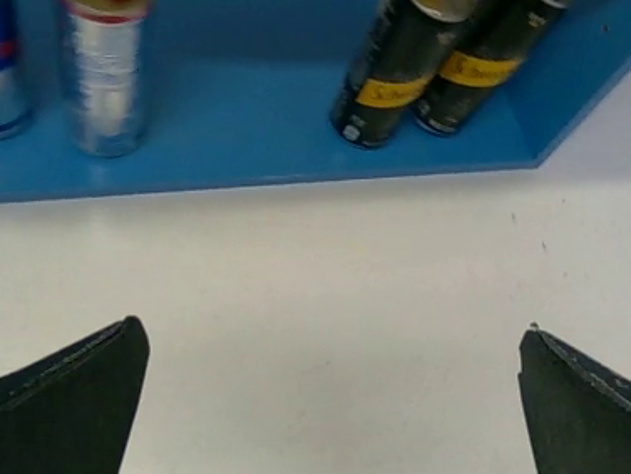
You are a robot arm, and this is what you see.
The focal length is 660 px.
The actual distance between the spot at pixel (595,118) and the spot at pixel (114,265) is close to 48.1 centimetres.
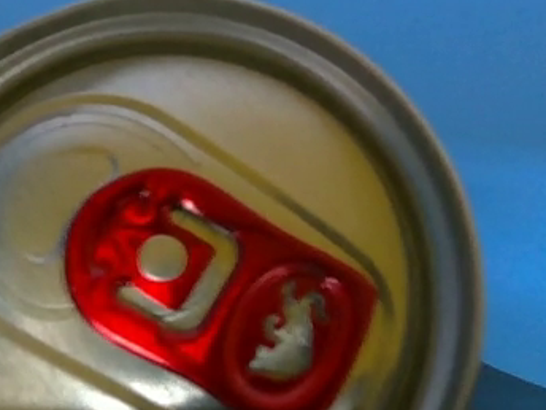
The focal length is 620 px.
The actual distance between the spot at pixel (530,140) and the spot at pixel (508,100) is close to 1.5 centimetres.
